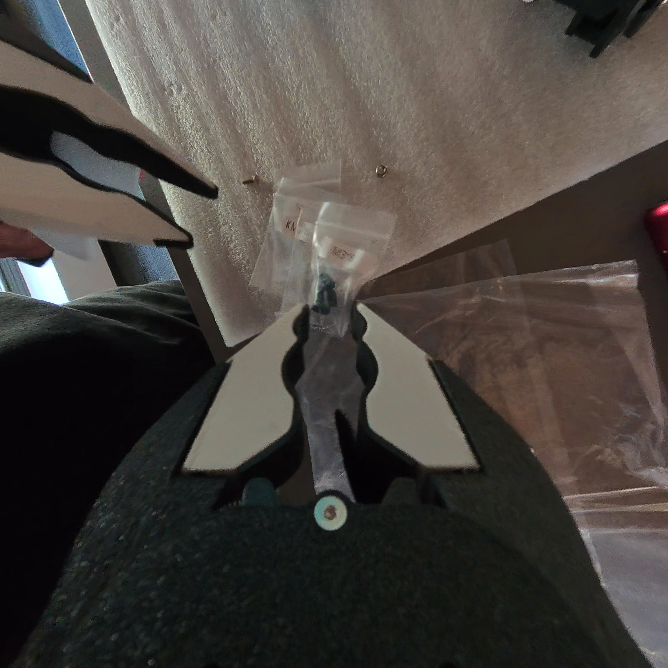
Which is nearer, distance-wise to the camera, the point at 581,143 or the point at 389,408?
the point at 389,408

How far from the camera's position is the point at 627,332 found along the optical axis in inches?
4.89

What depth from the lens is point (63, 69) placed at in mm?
121

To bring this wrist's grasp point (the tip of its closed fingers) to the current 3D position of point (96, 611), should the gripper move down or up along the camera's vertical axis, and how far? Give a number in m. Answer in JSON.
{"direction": "down", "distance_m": 0.055}

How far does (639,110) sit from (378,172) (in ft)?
0.35

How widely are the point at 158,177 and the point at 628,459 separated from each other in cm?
25.8

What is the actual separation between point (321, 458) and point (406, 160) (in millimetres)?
173

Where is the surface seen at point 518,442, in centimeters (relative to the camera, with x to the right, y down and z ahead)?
(4.5, 2.6, 6.8)

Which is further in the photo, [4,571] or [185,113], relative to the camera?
[185,113]

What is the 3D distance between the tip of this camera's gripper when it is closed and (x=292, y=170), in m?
0.08

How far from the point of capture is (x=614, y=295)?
0.12 m

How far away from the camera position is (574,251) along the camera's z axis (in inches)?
5.02

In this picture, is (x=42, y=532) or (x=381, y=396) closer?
(x=381, y=396)

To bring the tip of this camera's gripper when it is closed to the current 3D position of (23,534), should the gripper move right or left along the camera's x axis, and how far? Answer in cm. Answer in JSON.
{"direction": "left", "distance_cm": 14.3}

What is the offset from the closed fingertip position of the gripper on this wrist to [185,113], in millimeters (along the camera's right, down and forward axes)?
(-92, -123, 24)

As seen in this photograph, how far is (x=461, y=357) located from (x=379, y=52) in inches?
6.28

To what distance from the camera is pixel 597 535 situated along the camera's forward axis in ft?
0.44

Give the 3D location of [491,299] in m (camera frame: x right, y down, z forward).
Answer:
(0.078, -0.017, 0.138)

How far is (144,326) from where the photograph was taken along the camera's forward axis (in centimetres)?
23.6

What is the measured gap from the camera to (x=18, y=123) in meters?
0.12

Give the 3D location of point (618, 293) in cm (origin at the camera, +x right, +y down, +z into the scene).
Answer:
(12.6, -1.8, 12.4)

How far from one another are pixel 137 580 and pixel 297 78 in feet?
0.69

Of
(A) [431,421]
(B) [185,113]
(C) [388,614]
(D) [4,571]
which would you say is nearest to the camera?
(C) [388,614]

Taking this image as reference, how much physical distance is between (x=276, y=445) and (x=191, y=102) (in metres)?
0.21

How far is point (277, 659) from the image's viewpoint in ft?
0.12

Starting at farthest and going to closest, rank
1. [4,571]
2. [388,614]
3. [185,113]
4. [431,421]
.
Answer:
[185,113], [4,571], [431,421], [388,614]

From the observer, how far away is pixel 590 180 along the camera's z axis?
12.3 centimetres
